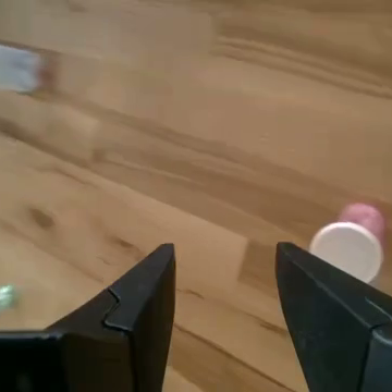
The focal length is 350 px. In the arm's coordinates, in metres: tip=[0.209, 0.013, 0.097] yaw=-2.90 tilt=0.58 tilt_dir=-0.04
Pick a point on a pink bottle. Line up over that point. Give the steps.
Pink bottle: at (349, 245)
Going straight down, the gripper lands at: (321, 193)
Offset right in the image ≈ 0.025 m
Offset up in the image ≈ -0.010 m
Image right, in the arm's axes = (cos(yaw), sin(yaw)) = (cos(-2.90), sin(-2.90)) = (-0.971, -0.239)
Image up, in the arm's axes = (-sin(yaw), cos(yaw)) = (0.239, -0.971)
Move = offset right × image right + offset up × image up = 0.025 × (-0.971, -0.239) + (-0.010) × (0.239, -0.971) = (-0.027, 0.004) m
New position = tip + move = (0.209, 0.013) + (-0.027, 0.004) = (0.182, 0.017) m
Length of the move = √((-0.027)² + 0.004²) = 0.027 m
Lined up already (within 0.02 m)? 0.027 ≥ 0.02, so no
